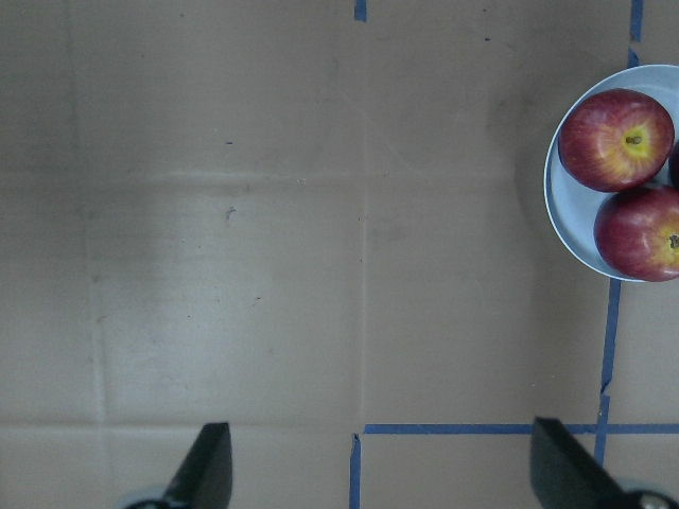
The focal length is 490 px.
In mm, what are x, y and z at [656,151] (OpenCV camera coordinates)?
(237, -79, 369)

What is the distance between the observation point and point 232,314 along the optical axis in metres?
0.456

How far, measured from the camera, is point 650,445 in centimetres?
47.8

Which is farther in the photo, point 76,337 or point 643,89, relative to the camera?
point 76,337

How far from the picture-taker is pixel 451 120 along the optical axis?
0.431 meters

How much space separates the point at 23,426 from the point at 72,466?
60 millimetres

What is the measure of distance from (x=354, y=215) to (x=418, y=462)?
248mm

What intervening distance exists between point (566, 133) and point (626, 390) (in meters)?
0.257

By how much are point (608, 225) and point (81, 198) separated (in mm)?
456

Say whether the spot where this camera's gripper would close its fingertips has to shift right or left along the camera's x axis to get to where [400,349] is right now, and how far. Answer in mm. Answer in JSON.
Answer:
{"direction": "right", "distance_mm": 44}

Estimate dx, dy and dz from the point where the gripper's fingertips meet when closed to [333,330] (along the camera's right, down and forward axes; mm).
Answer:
(-19, 11, 298)

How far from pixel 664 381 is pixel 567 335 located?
4.24 inches

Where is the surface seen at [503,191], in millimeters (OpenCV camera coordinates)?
(145, -58, 440)

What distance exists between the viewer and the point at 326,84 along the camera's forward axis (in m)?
0.426

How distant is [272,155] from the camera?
435 mm

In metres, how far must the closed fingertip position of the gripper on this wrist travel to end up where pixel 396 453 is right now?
0.346

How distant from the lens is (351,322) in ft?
1.502

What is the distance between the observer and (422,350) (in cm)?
46.2

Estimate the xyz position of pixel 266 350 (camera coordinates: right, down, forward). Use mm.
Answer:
(-69, 88, 461)

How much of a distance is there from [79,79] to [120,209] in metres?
0.116

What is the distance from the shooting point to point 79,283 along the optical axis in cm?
45.0

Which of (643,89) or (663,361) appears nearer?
(643,89)

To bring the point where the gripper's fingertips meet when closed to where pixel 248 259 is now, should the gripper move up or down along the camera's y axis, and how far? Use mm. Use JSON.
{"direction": "up", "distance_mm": 55}

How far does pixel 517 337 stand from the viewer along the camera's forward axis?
460 mm

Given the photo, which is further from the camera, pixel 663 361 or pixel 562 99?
pixel 663 361
